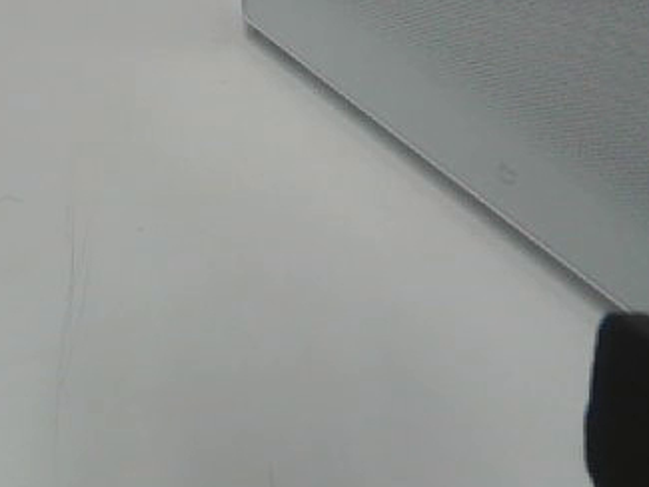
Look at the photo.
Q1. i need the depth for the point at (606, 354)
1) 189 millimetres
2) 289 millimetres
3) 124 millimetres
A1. 3) 124 millimetres

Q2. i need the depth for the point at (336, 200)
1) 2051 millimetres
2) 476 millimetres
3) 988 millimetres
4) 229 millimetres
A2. 2) 476 millimetres

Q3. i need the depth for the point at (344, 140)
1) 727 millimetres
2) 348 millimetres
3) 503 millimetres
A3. 3) 503 millimetres

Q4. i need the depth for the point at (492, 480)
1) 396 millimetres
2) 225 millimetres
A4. 1) 396 millimetres

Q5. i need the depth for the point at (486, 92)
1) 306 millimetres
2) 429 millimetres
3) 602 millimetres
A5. 2) 429 millimetres

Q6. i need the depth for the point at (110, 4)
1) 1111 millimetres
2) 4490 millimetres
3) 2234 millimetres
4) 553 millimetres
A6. 4) 553 millimetres

